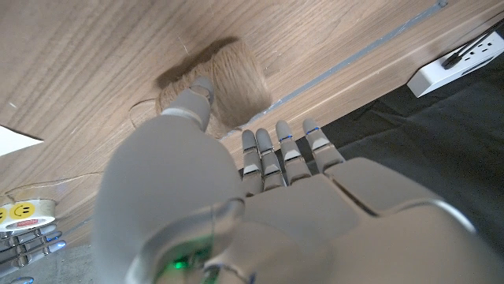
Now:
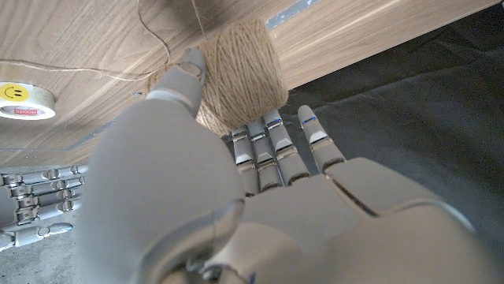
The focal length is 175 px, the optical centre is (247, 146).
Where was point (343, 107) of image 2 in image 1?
[313, 167]
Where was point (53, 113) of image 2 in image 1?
[52, 219]
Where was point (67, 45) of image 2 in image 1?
[78, 169]
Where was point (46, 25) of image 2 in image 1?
[65, 162]
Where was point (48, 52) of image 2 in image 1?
[60, 177]
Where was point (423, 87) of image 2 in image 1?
[370, 146]
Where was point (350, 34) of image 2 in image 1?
[303, 118]
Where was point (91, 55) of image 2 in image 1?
[96, 171]
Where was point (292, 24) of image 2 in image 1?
[256, 123]
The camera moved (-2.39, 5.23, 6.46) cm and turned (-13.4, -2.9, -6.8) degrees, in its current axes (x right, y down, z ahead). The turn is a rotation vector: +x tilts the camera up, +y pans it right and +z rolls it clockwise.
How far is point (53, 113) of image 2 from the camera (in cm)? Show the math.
In image 1: (52, 219)
Lens distortion: small, but non-square pixels can throw off triangulation
Depth ≈ 29.7 cm
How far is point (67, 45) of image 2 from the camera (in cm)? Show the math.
In image 1: (78, 169)
Lens distortion: small, but non-square pixels can throw off triangulation
Depth ≈ 21.7 cm
